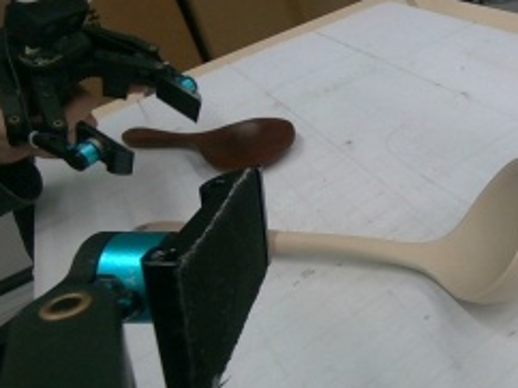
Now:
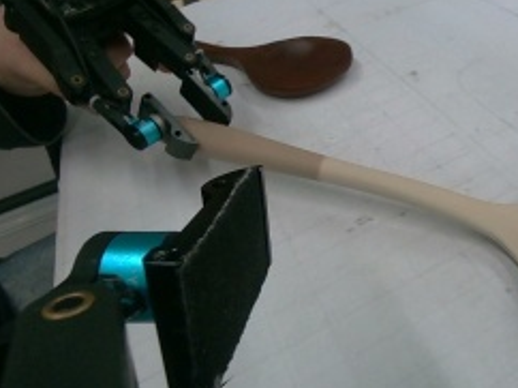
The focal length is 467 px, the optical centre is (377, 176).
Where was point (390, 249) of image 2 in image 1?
[330, 295]
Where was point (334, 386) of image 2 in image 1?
out of view
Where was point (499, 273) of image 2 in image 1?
[419, 304]
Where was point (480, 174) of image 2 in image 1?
[404, 224]
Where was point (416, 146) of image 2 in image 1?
[351, 205]
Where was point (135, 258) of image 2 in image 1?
on the gripper
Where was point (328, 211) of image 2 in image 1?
[277, 268]
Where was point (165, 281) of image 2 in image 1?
on the gripper
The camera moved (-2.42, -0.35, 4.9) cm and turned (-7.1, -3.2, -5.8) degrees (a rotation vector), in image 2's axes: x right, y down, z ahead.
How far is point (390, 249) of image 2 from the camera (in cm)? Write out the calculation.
Same point in image 1: (330, 295)
Lens distortion: small
Without the rotation = (330, 295) rotated by (7.1, 3.2, 5.8) degrees = (348, 231)
Shift in x = 348 - 390 = -42 px
Pixels from centre = 348 - 377 = -29 px
Depth = (focal length · move right - pixels from centre · move ahead) / shift = (467 · (-2.42) - (-29) · 4.9) / (-42) = (-1130.14 - (-142.1)) / (-42) = -988.04 / (-42) = 23.5 cm
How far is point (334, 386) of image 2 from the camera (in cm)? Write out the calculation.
Same point in image 1: out of view, so can't triangulate
Depth ≈ 18.8 cm
